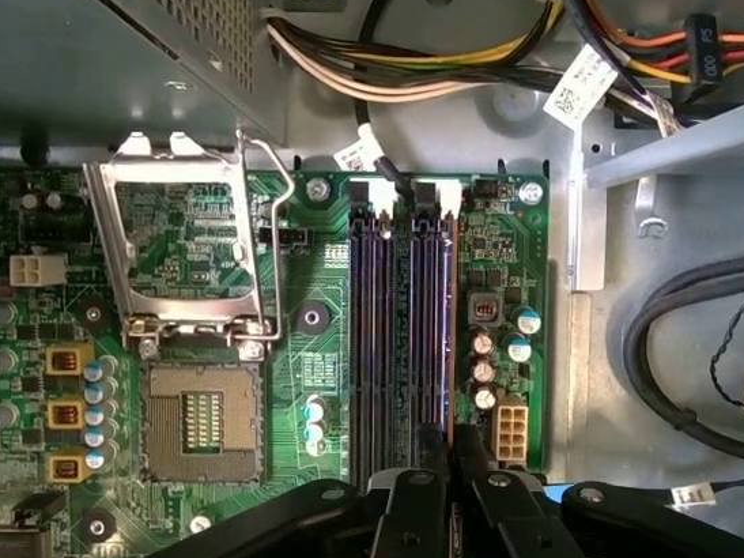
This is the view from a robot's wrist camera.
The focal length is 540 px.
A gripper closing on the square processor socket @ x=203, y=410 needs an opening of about 4.0 centimeters.
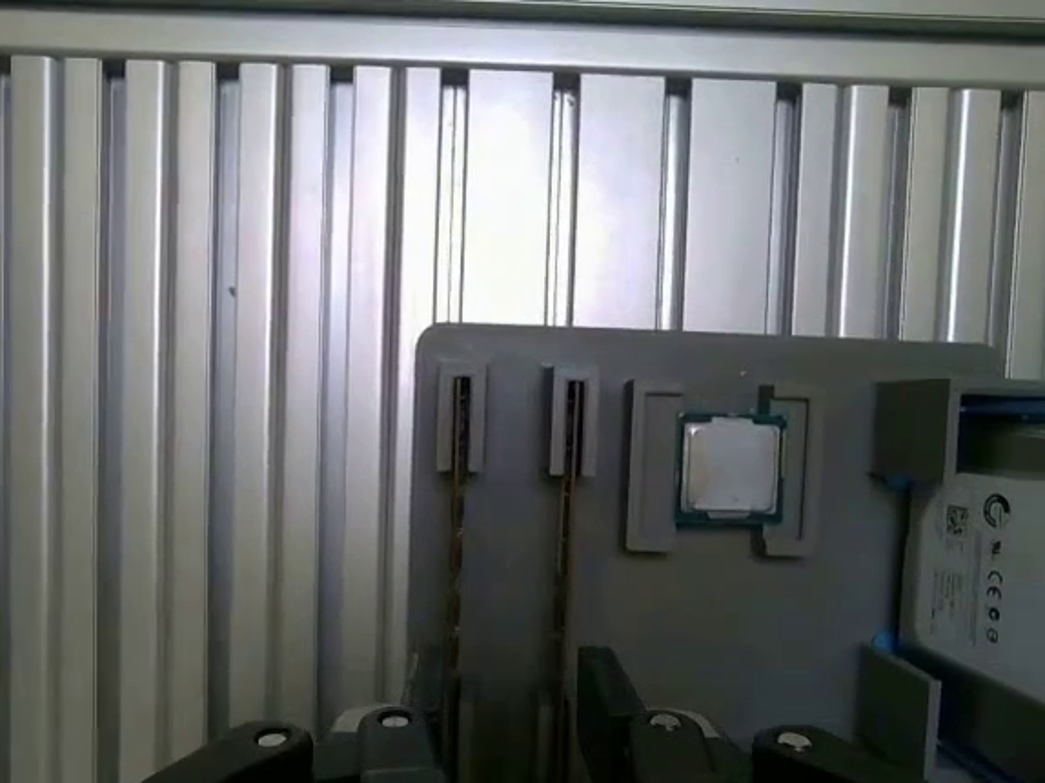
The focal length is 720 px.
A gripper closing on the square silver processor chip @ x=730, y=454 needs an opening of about 3.3 centimeters.
